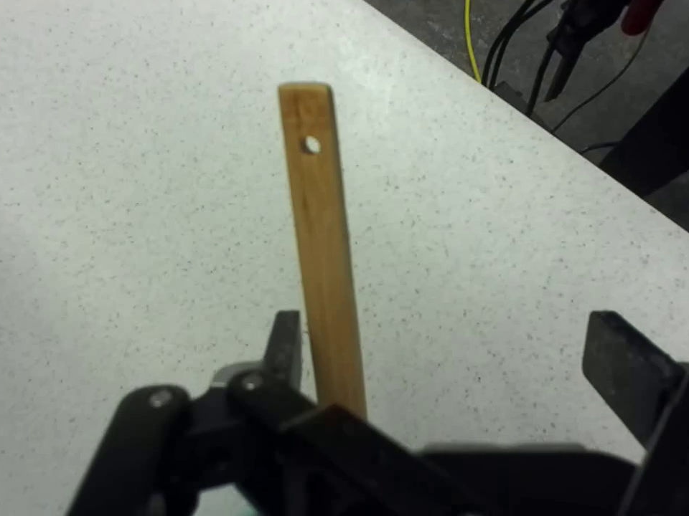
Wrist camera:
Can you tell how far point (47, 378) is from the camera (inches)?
13.2in.
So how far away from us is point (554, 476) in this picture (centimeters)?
8.9cm.
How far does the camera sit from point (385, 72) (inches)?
11.9in.
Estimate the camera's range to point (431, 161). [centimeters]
29.1cm.
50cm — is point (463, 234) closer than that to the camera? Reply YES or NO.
YES.
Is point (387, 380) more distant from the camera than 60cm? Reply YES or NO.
NO.
